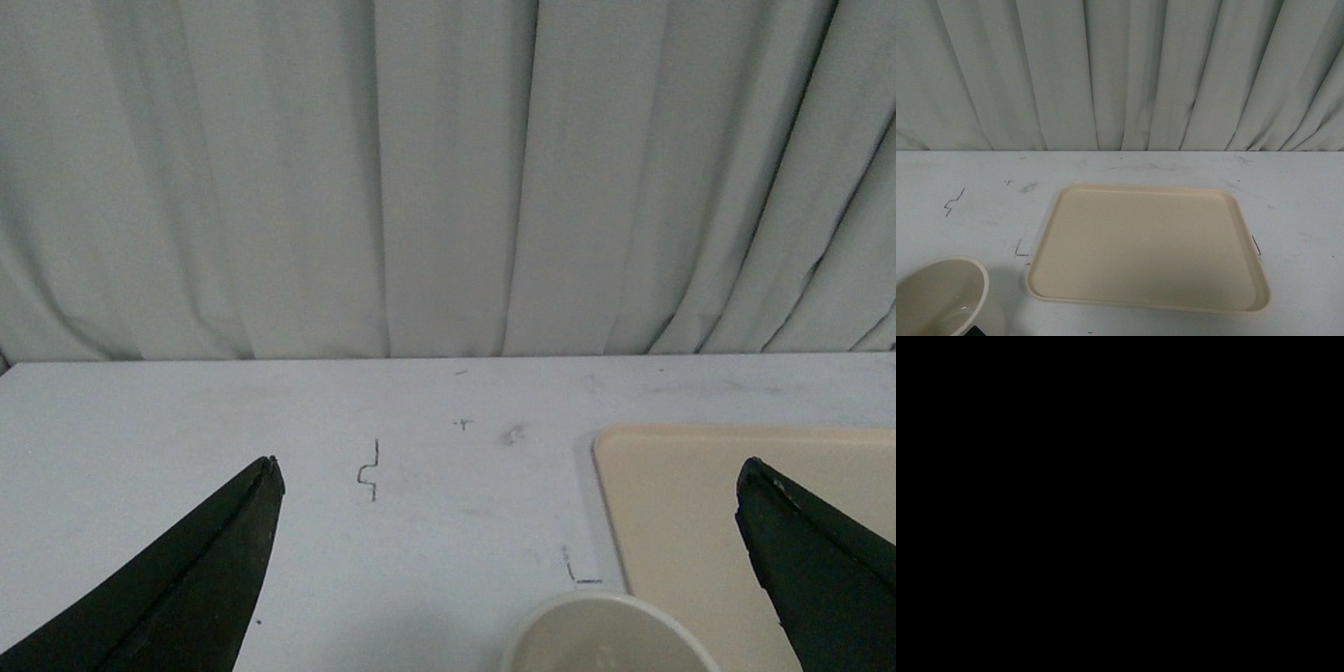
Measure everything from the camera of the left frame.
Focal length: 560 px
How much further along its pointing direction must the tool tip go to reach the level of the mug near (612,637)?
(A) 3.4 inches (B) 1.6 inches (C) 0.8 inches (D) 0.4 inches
(A)
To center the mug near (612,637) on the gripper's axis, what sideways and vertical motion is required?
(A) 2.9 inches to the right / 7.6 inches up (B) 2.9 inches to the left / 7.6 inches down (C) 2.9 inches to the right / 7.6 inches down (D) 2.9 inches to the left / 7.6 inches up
(C)
